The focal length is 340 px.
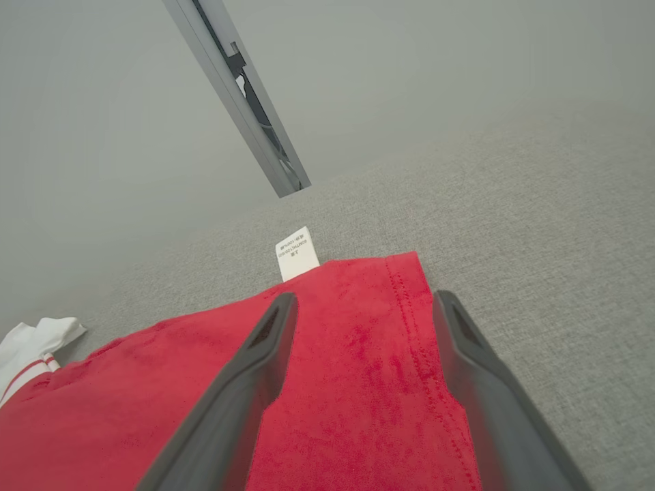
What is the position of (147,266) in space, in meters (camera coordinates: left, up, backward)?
(0.181, -0.022, -0.357)

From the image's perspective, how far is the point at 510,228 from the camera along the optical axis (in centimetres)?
19.1

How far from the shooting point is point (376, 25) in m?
0.53

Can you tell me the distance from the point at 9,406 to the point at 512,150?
39.7 centimetres

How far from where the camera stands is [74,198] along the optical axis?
649 millimetres

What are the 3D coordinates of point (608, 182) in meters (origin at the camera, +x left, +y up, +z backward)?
(-0.173, 0.040, -0.193)

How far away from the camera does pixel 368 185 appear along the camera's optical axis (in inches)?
12.09

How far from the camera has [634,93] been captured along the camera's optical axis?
0.56 metres

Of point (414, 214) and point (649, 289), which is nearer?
point (649, 289)

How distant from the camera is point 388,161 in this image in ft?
1.11

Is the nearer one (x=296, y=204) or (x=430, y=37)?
(x=296, y=204)

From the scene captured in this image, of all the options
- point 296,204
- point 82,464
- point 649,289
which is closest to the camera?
point 649,289

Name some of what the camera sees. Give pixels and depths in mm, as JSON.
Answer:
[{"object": "stitched red hem", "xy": [415, 328], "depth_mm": 152}]

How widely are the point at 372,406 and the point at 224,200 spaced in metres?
0.59

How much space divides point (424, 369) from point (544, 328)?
2.24 inches

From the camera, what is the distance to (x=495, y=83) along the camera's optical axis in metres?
0.56

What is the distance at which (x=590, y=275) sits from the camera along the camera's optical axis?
0.15m

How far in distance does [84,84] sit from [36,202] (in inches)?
9.65
